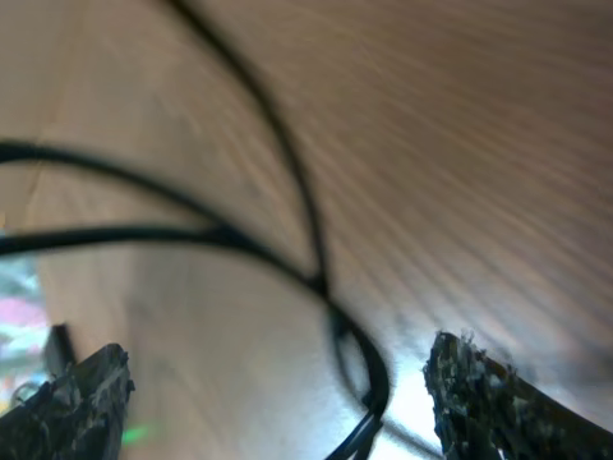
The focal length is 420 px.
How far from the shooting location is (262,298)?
12.52 inches

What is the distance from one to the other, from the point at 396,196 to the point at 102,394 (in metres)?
0.197

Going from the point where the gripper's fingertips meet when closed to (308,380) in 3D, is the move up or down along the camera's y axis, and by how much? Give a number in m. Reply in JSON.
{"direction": "down", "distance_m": 0.067}

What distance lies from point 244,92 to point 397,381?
0.257 metres

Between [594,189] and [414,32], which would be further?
[414,32]

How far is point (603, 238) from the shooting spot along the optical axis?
0.603 ft

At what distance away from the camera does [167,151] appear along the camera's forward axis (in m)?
0.435

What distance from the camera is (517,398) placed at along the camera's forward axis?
0.073 meters

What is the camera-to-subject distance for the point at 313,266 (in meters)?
0.286

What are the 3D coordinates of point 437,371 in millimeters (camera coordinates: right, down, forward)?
(28, 31, 93)

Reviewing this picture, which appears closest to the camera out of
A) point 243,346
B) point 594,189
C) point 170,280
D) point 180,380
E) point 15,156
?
point 594,189

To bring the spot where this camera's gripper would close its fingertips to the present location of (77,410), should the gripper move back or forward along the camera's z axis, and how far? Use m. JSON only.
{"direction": "back", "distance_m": 0.018}

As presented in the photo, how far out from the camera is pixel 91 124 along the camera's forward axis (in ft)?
1.965

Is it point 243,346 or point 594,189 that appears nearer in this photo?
point 594,189

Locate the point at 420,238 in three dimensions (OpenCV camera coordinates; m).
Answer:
(0.063, 0.005, 0.237)

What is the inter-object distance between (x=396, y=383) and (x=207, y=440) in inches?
7.80

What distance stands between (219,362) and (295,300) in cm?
10.5

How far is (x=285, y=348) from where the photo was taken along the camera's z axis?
0.297 meters

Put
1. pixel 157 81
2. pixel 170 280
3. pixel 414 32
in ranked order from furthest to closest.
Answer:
pixel 157 81
pixel 170 280
pixel 414 32

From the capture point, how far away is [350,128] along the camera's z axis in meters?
0.275

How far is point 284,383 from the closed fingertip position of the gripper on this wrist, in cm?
21.5

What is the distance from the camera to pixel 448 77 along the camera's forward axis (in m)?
0.234

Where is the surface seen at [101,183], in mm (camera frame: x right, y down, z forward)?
(-286, -65, 553)

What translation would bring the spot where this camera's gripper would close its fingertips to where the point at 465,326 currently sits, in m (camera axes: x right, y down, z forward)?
(0.089, 0.014, 0.122)

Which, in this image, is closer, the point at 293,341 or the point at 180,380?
the point at 293,341

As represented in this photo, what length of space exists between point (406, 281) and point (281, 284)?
0.100 m

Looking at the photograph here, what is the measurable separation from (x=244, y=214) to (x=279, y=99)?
0.096 m
